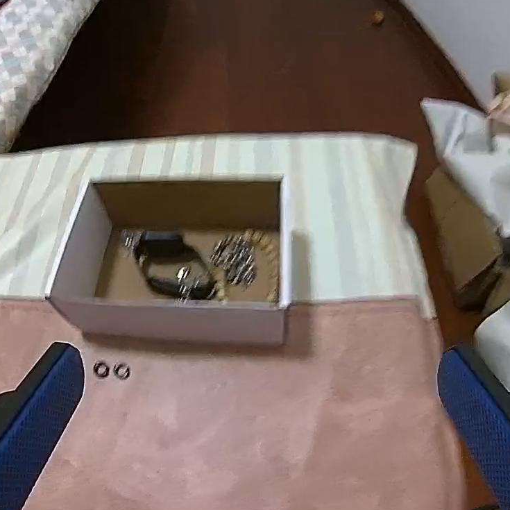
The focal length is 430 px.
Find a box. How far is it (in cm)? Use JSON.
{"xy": [122, 309], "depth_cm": 29.3}
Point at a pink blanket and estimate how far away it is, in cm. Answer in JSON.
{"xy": [245, 503], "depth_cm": 25.9}
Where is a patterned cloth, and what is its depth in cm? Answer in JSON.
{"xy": [21, 46], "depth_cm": 67.7}
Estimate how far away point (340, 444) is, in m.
0.28
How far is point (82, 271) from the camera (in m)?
0.35
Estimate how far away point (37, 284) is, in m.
0.38
